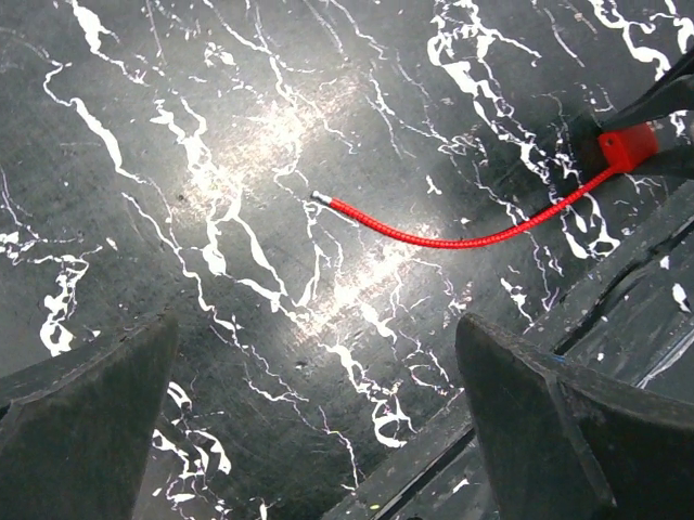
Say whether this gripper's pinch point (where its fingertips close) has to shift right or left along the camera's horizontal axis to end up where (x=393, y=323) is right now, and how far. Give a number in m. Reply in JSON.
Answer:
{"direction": "right", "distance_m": 0.042}

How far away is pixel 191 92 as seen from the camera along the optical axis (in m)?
0.30

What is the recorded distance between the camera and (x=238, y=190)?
0.30 meters

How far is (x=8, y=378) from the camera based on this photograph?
0.282 feet

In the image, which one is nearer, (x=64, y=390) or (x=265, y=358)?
(x=64, y=390)

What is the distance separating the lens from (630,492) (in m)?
0.07

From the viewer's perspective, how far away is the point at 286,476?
312mm

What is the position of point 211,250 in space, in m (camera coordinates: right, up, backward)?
(-0.087, 0.006, -0.299)

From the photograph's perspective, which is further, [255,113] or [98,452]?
[255,113]

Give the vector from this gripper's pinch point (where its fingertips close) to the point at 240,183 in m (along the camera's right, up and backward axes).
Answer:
(-0.060, 0.069, -0.155)

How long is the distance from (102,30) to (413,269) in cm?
25.4

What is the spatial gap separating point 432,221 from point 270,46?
163 millimetres

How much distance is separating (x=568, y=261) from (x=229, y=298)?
0.846ft

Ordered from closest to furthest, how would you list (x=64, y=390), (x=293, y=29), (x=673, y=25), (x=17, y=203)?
(x=64, y=390)
(x=17, y=203)
(x=293, y=29)
(x=673, y=25)

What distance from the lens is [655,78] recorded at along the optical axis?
0.39m

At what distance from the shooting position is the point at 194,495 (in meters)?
0.30

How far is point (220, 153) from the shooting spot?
0.30 meters

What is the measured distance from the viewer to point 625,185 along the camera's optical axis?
0.38 meters

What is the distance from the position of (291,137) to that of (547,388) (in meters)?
0.26

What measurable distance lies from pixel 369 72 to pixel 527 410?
28.0 centimetres

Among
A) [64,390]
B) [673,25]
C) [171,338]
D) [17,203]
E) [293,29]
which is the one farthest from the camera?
[673,25]

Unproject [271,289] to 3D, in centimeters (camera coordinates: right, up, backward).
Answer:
(-5.0, -2.0, -31.0)

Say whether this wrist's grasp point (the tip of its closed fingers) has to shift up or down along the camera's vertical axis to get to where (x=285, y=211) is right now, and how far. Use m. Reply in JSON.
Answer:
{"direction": "up", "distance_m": 0.051}

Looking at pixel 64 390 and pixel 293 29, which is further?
pixel 293 29

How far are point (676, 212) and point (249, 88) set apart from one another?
0.36 metres

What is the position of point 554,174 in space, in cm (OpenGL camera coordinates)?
(15.8, 6.5, -36.6)

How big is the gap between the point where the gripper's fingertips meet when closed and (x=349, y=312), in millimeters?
176
